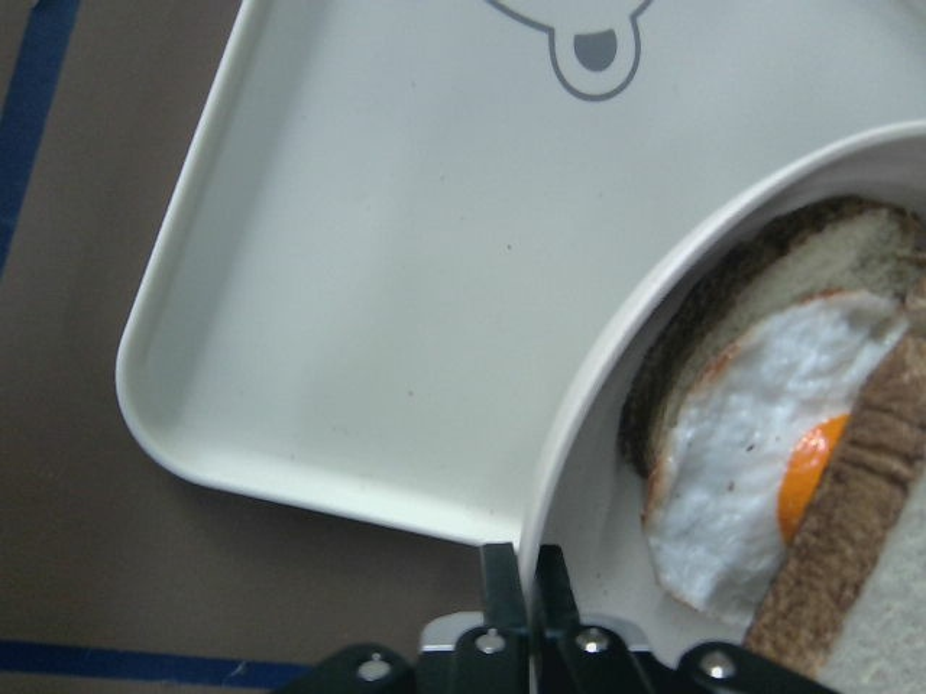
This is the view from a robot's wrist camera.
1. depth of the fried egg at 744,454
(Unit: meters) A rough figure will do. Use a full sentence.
The fried egg at 744,454 is at a depth of 0.15m.
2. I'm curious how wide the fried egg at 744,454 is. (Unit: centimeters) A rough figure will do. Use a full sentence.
The breadth of the fried egg at 744,454 is about 3cm.
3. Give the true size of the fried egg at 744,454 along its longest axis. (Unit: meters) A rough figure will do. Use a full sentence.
Physically, the fried egg at 744,454 is about 0.08m in length.
